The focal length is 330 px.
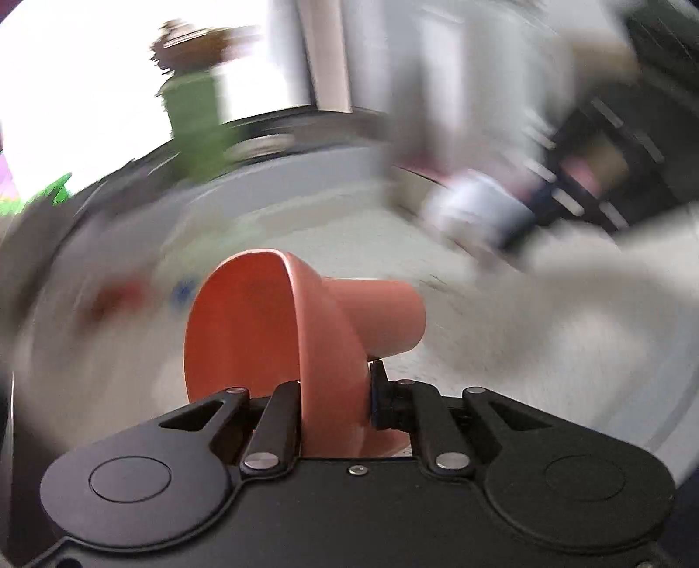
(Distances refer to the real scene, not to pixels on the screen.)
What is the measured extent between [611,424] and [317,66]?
65.5cm

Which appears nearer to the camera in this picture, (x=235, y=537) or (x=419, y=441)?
(x=235, y=537)

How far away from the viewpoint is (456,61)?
0.370 m

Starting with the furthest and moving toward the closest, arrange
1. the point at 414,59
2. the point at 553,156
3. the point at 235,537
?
1. the point at 414,59
2. the point at 553,156
3. the point at 235,537

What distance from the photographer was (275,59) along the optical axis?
1.572 ft

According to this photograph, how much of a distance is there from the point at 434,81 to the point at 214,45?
0.996 feet

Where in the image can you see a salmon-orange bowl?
[245,332]

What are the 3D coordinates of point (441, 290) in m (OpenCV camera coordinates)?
(0.077, 0.003, 0.298)

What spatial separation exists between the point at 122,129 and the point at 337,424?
0.683 metres

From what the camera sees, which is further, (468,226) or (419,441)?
(468,226)

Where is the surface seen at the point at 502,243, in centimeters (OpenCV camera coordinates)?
(8.6, -2.7, 18.0)

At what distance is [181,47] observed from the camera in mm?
292

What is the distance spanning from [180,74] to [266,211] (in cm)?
24.0

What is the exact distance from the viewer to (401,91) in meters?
0.406

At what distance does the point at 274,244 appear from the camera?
400 mm

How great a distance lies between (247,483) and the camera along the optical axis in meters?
0.053

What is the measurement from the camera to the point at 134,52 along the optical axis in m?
0.380

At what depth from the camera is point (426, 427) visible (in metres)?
0.071
